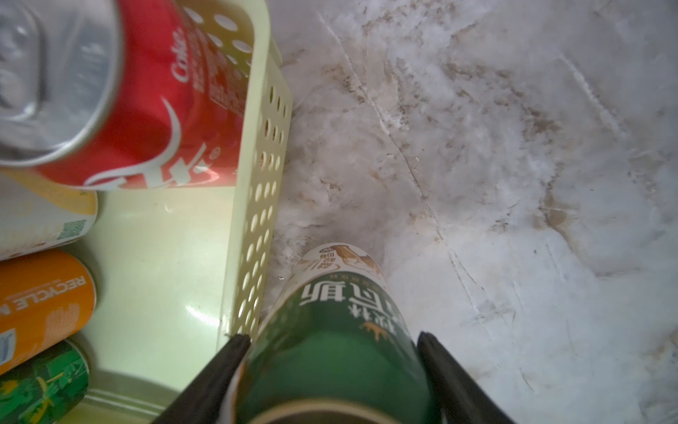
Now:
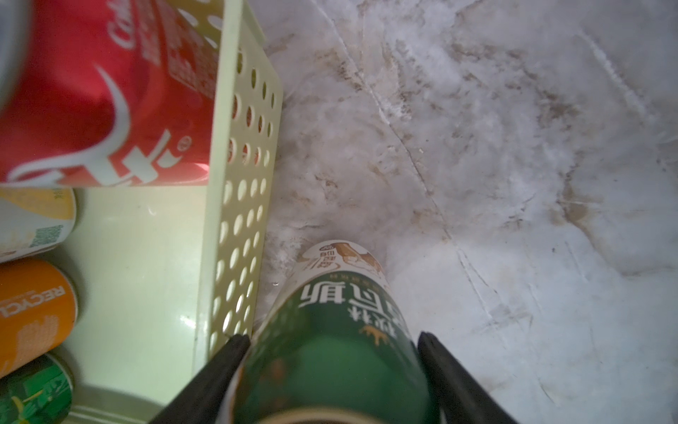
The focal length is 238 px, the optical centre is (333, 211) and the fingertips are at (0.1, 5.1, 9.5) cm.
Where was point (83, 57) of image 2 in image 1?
[153, 91]
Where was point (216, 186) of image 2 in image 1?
[243, 189]
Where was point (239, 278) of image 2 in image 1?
[252, 271]
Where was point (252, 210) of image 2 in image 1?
[264, 210]
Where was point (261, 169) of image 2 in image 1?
[273, 173]
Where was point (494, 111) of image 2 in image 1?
[484, 124]
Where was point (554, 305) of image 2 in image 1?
[535, 301]
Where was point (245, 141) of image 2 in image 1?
[262, 149]
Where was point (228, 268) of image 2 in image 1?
[245, 261]
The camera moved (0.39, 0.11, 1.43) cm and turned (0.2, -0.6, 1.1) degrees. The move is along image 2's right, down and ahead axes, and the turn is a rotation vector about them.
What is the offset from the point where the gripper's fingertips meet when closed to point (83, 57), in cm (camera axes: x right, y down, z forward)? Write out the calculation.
In image 1: (153, 91)
Lens distortion: small
Corrected for the turn = (153, 91) rotated by (-0.2, 0.6, -1.1) degrees = (155, 96)
Disparity in x = 155 - 83 = 72 px
Pixels from centre = 155 - 333 = -178 px
Depth = (focal length * move right - pixels from centre * move ahead) / disparity = (238 * 0.39 - (-178) * 1.43) / 72 = (92.82 - (-254.54)) / 72 = 347.36 / 72 = 4.8 cm
Right of the camera ~ -5.1 cm
Down from the camera ~ -2.9 cm
Offset = (right, down, depth) - fingertips = (-5.1, -2.9, 4.8) - (0.1, 5.1, 9.5) = (-5.2, -8.0, -4.7) cm
Between the fingers? no
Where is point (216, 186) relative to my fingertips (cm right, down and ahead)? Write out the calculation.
In image 1: (243, 189)
Lens distortion: small
Corrected for the turn = (243, 189) rotated by (-0.2, 0.6, -1.1) degrees = (245, 192)
Disparity in x = 245 - 216 = 29 px
Pixels from centre = 245 - 333 = -88 px
Depth = (focal length * move right - pixels from centre * move ahead) / disparity = (238 * 0.39 - (-88) * 1.43) / 29 = (92.82 - (-125.84)) / 29 = 218.66 / 29 = 7.5 cm
Right of the camera = (x - centre x) * depth / focal length = (216 - 333) * 7.5 / 238 = -3.7 cm
Down from the camera = (y - centre y) * depth / focal length = (186 - 211) * 7.5 / 238 = -0.8 cm
Offset = (right, down, depth) - fingertips = (-3.7, -0.8, 7.5) - (0.1, 5.1, 9.5) = (-3.8, -5.9, -2.0) cm
Between the fingers? no
